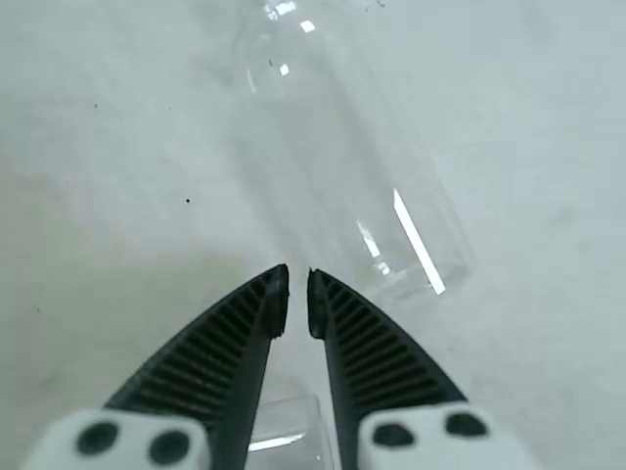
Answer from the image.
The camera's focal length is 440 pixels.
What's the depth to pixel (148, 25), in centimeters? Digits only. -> 15.3
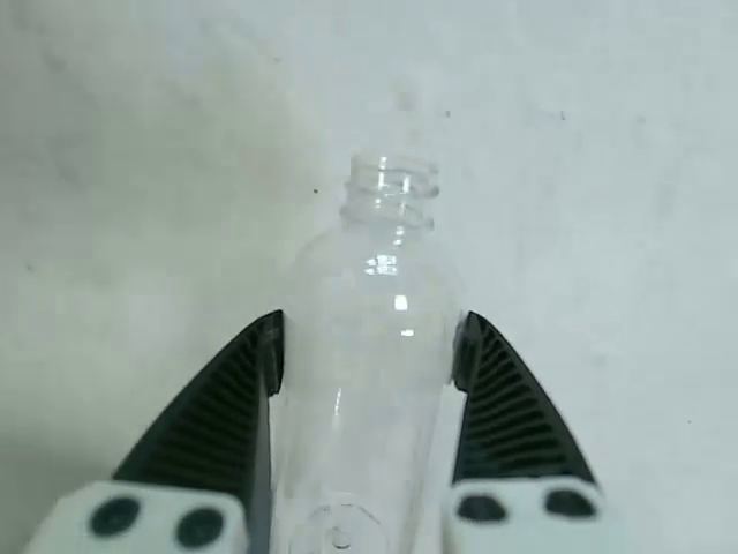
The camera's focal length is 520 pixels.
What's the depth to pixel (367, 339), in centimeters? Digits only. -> 15.4
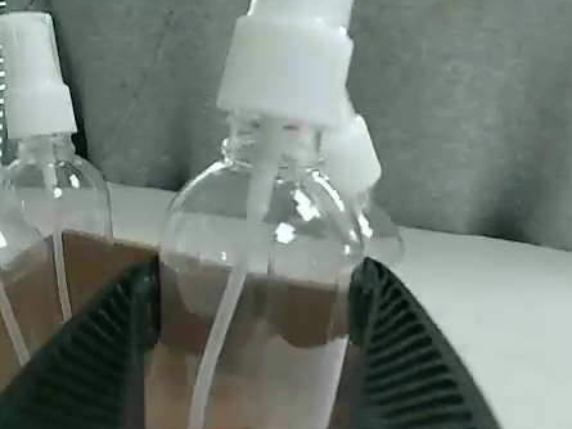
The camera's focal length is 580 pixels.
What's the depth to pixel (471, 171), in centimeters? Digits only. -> 41.5
